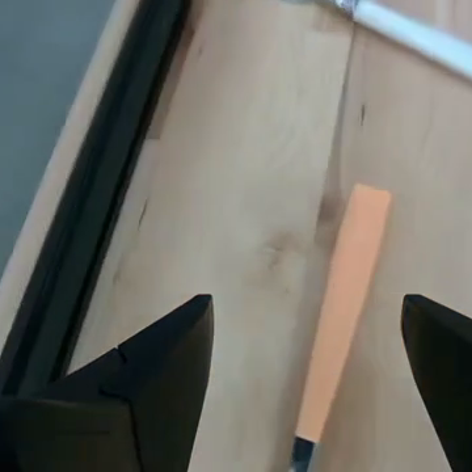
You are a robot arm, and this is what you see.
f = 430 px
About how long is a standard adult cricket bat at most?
A cricket bat can be at most about 96.5 centimetres (38 inches) long.
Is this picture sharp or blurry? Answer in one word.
Blurry
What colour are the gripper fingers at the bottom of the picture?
The gripper fingers are black.
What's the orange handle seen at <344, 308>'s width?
15 mm
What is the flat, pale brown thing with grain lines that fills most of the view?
It looks like a wooden surface, such as a tabletop.
